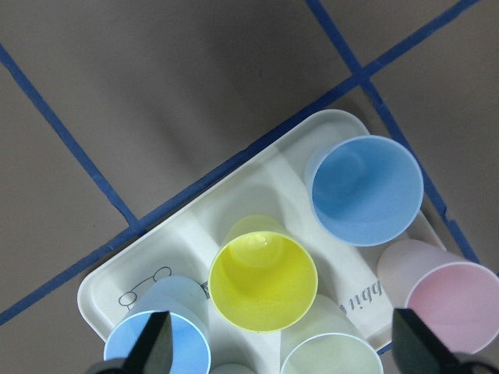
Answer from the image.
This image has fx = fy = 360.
the bright yellow IKEA cup located at (263, 283) forward separation from fingertips along the approach axis:
146 mm
TCP to the pink cup located at (444, 299) along tool axis:
139 mm
end effector approach distance the cream tray located at (102, 289):
169 mm
fingertip-to-cream tray located at (102, 289) lateral offset:
Left by 152 mm
the pink cup located at (444, 299) side relative to gripper (left/right):
Right
lateral move to align with the bright yellow IKEA cup located at (263, 283):
Left by 4 mm
